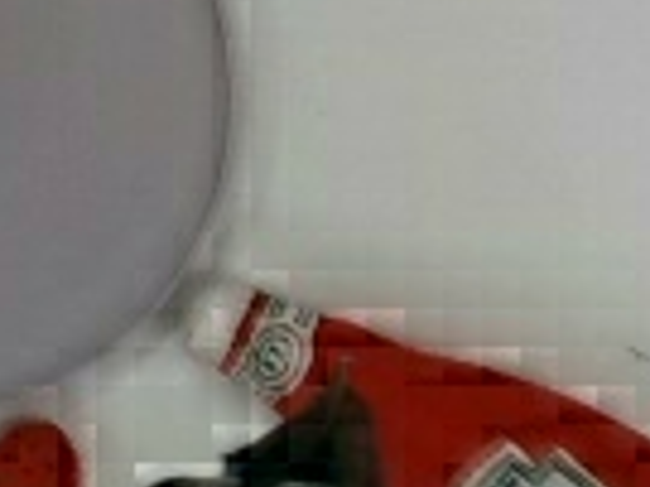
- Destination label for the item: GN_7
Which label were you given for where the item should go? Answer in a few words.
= GN_7
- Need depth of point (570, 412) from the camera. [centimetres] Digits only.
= 55.1
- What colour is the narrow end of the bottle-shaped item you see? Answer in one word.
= White
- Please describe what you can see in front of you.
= A red bottle-shaped item with printed labelling lies on a plain surface, extending off the right side of the view. A large, rounded grey object fills the upper left, and a small part of another red object shows at the lower left. A dark, pointed shape is at the bottom, overlapping the red bottle-shaped item.
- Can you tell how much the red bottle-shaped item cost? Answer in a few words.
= No, the photo can't show that.
